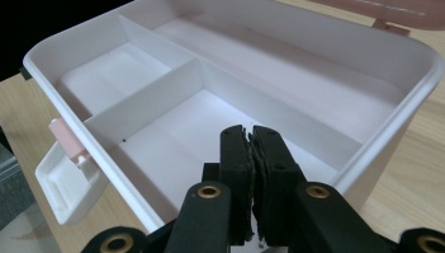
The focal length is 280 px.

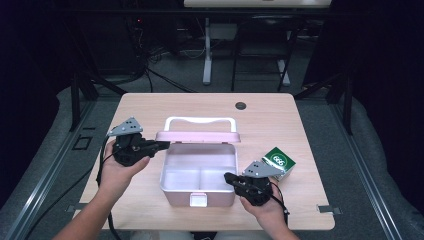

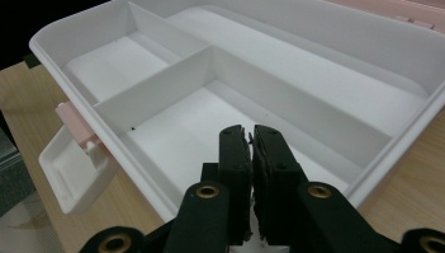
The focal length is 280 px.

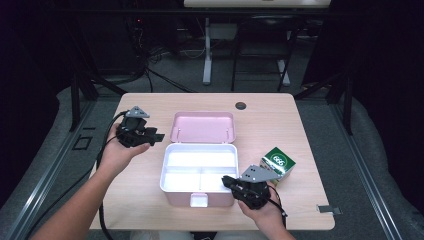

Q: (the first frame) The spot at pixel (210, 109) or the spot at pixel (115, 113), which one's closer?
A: The spot at pixel (115, 113).
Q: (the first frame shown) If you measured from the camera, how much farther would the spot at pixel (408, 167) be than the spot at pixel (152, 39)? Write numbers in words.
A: Three centimetres.
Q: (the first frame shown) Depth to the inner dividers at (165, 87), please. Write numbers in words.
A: Sixteen centimetres.
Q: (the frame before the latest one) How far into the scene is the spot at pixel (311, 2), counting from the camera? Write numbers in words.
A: Eighteen centimetres.
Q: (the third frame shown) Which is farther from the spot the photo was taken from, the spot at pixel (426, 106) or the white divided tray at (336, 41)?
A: The white divided tray at (336, 41).
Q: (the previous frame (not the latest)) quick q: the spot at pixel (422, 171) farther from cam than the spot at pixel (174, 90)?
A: Yes.
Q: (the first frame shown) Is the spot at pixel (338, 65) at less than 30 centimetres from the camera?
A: Yes.
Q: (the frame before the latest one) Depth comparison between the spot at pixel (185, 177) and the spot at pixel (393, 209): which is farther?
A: The spot at pixel (393, 209).
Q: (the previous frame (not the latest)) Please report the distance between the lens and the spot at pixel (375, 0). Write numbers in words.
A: Twenty-nine centimetres.
